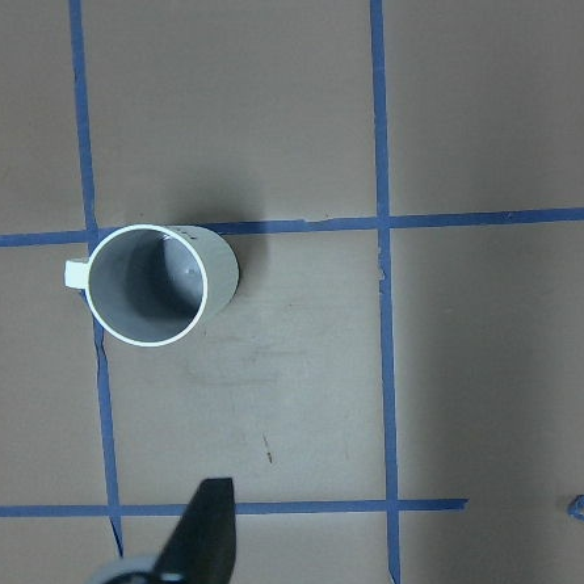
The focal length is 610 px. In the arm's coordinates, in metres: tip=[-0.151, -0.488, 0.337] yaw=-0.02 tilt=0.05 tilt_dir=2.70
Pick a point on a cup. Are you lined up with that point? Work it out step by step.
Cup: at (152, 280)
Going straight down, the gripper lands at: (401, 309)
Error right in the picture ≈ -0.205 m
Error up in the picture ≈ 0.025 m
Picture right, in the arm's axes = (cos(yaw), sin(yaw)) = (cos(-0.02), sin(-0.02)) = (1.000, -0.020)
Picture up, in the arm's axes = (-sin(yaw), cos(yaw)) = (0.020, 1.000)
Move = error right × picture right + error up × picture up = -0.205 × (1.000, -0.020) + 0.025 × (0.020, 1.000) = (-0.204, 0.029) m
Goal = tip + move = (-0.151, -0.488) + (-0.204, 0.029) = (-0.355, -0.459) m
Length of the move = √((-0.204)² + 0.029²) = 0.206 m
Lined up (within 0.02 m)? 0.206 ≥ 0.02, so no
